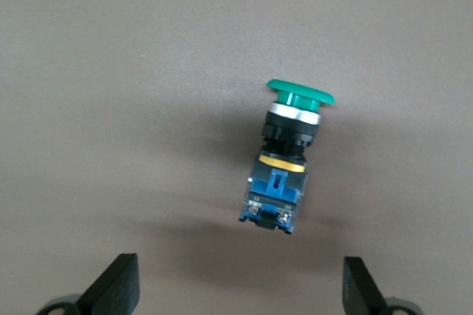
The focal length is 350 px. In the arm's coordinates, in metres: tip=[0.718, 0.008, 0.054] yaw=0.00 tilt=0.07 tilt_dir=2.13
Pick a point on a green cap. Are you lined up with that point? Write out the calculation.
Green cap: at (300, 96)
Going straight down, the gripper lands at: (252, 227)
Gap right in the picture ≈ 0.028 m
Gap up in the picture ≈ 0.079 m
Picture right, in the arm's axes = (cos(yaw), sin(yaw)) = (cos(0.00), sin(0.00)) = (1.000, 0.000)
Picture up, in the arm's axes = (-sin(yaw), cos(yaw)) = (0.000, 1.000)
Move = gap right × picture right + gap up × picture up = 0.028 × (1.000, 0.000) + 0.079 × (0.000, 1.000) = (0.028, 0.079) m
Goal = tip + move = (0.718, 0.008) + (0.028, 0.079) = (0.746, 0.087) m
Distance to move = √(0.028² + 0.079²) = 0.084 m
Lined up (within 0.02 m)? 0.084 ≥ 0.02, so no
